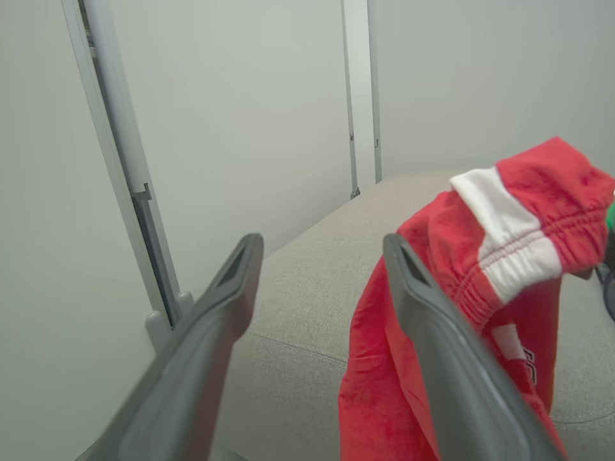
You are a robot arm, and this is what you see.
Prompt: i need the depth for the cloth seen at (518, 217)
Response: Depth: 10.2 cm.

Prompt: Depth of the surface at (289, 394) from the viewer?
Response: Approximately 38.3 cm.

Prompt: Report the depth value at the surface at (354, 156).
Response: Close to 146.3 cm.

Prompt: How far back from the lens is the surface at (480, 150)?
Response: 113.5 cm, roughly.

